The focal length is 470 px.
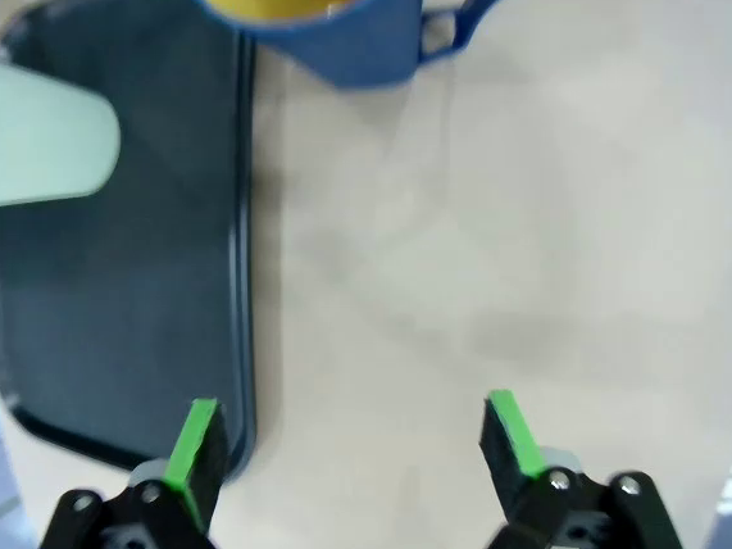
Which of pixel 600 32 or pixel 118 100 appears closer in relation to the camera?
pixel 600 32

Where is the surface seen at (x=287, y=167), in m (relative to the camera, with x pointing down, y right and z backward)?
(-0.058, -0.042, -0.243)

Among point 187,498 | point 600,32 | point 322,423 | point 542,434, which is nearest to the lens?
point 187,498

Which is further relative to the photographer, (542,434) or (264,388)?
(264,388)

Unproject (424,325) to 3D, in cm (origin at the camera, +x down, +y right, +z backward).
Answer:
(2.6, 3.1, -24.1)

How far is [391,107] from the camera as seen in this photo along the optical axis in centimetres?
22.9

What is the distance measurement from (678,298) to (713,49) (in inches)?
5.71

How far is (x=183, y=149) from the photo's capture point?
24.9cm

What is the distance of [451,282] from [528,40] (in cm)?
13.4

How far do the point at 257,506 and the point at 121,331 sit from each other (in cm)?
14.7

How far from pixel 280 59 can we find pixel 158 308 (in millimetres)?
165

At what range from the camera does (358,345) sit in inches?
9.81

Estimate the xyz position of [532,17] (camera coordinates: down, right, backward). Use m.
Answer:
(-0.135, 0.088, -0.207)

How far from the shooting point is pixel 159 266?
0.263m

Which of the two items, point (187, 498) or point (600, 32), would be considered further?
point (600, 32)

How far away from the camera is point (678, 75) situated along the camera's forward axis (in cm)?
19.5

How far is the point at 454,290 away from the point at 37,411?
1.122ft

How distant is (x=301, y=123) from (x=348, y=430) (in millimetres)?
173

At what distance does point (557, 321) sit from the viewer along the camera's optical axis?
0.227m

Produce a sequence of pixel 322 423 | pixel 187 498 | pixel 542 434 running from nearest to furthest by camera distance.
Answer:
pixel 187 498 → pixel 542 434 → pixel 322 423

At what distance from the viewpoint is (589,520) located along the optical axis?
0.295 feet

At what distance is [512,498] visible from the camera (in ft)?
0.353

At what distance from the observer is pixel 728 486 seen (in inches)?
8.48
